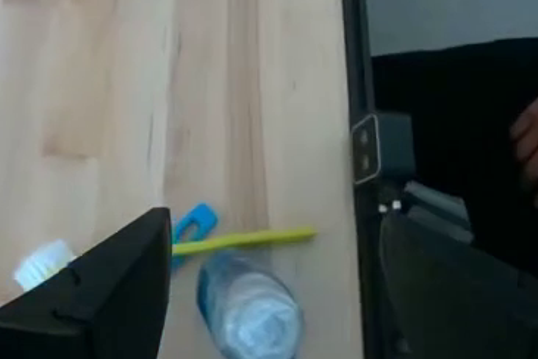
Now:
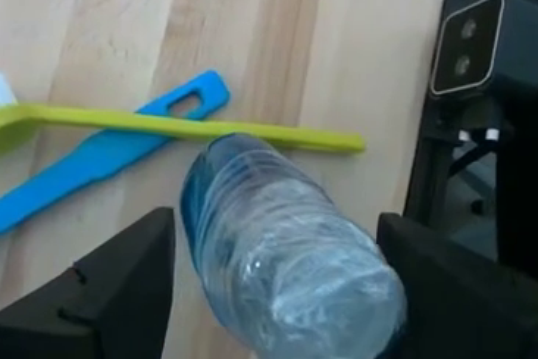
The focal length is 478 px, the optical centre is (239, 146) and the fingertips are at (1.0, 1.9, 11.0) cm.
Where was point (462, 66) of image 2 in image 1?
[366, 163]
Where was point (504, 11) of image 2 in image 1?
[378, 125]
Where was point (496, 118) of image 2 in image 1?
[395, 192]
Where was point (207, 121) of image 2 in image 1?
[206, 239]
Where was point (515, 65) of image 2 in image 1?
[394, 158]
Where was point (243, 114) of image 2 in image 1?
[229, 228]
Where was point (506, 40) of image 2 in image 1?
[383, 144]
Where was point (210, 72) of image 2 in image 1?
[201, 205]
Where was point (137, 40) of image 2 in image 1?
[146, 194]
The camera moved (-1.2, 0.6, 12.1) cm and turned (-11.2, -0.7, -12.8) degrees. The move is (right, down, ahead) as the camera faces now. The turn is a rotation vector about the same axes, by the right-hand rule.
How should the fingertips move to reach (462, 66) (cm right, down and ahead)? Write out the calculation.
In image 1: (366, 163)
Lens distortion: small
Corrected for the turn = (366, 163) rotated by (11.2, 0.7, 12.8) degrees = (377, 98)
Parallax in x = 377 - 462 = -85 px
Pixels from centre = 377 - 239 = 138 px
Depth = (focal length * move right - pixels from centre * move ahead) / parallax = (478 * (-1.2) - 138 * 12.1) / (-85) = (-573.6 - 1669.8) / (-85) = -2243.4 / (-85) = 26.4 cm
Right of the camera = (x - centre x) * depth / focal length = (462 - 239) * 26.4 / 478 = 12.3 cm
Down from the camera = (y - centre y) * depth / focal length = (66 - 146) * 26.4 / 478 = -4.4 cm
From the fingertips = (right, down, depth) - fingertips = (12.3, -4.4, 26.4) - (1.0, 1.9, 11.0) = (11.3, -6.3, 15.4) cm
Would closing now pinch that exact spot? no
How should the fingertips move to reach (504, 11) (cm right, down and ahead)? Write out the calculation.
In image 1: (378, 125)
Lens distortion: small
Corrected for the turn = (378, 125) rotated by (11.2, 0.7, 12.8) degrees = (399, 63)
Parallax in x = 399 - 504 = -105 px
Pixels from centre = 399 - 239 = 160 px
Depth = (focal length * move right - pixels from centre * move ahead) / parallax = (478 * (-1.2) - 160 * 12.1) / (-105) = (-573.6 - 1936) / (-105) = -2509.6 / (-105) = 23.9 cm
Right of the camera: about 13.4 cm
Down from the camera: about -6.9 cm
From the fingertips = (right, down, depth) - fingertips = (13.4, -6.9, 23.9) - (1.0, 1.9, 11.0) = (12.4, -8.8, 12.9) cm
Would closing now pinch that exact spot? no
